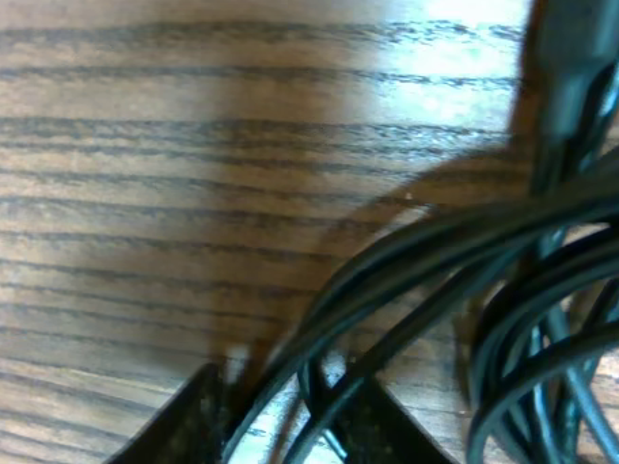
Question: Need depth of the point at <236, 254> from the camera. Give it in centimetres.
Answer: 9cm.

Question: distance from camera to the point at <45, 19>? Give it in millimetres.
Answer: 77mm.

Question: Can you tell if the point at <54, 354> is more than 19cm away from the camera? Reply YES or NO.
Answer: NO.

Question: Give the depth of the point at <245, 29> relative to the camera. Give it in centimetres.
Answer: 8cm.

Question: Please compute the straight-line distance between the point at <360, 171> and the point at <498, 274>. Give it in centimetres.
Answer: 3cm.

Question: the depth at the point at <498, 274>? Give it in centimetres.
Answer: 8cm.

